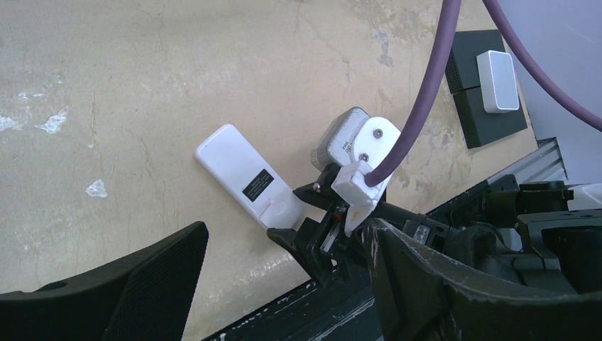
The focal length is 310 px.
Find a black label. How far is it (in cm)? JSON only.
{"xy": [253, 190], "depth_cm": 33.6}
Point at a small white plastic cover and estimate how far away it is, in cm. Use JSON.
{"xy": [494, 60], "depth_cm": 52.0}
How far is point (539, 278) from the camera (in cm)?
16.9
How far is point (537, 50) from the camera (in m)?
0.635
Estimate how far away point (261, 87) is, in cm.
37.2
